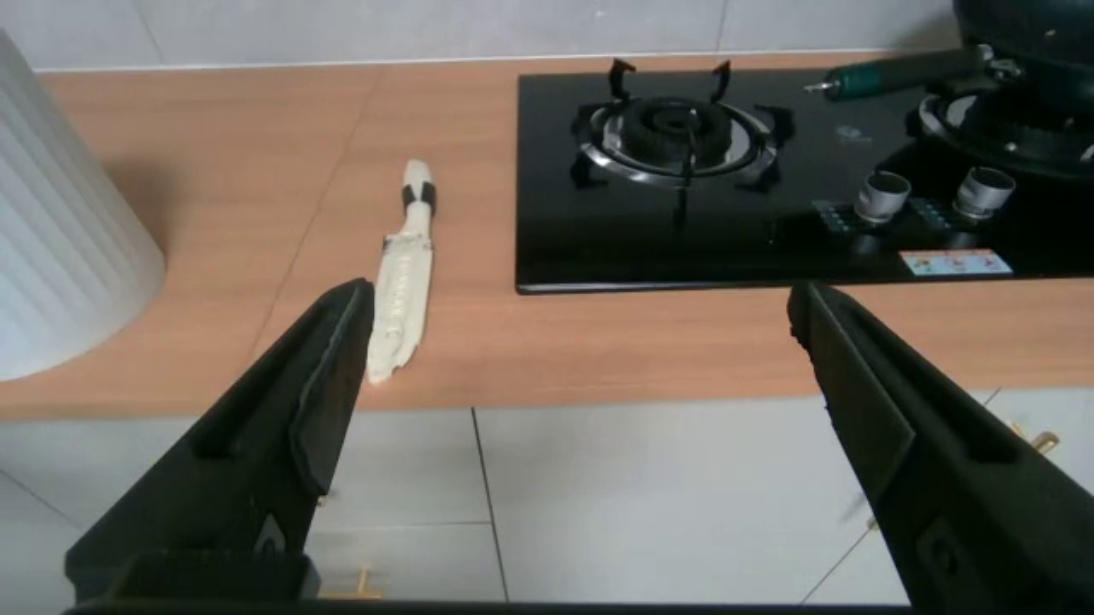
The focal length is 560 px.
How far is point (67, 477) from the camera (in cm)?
46.5
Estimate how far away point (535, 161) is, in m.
0.53
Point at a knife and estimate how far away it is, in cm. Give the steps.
Location: (405, 292)
Endpoints: (380, 270), (431, 277)
Size in the image = √((431 - 380)² + (277 - 270)²) = 51 px
True size ≈ 3.7 cm
Distance = focal length · true size / size in the image = 560 · 3.7 / 51 = 40.6 cm
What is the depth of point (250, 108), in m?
0.62
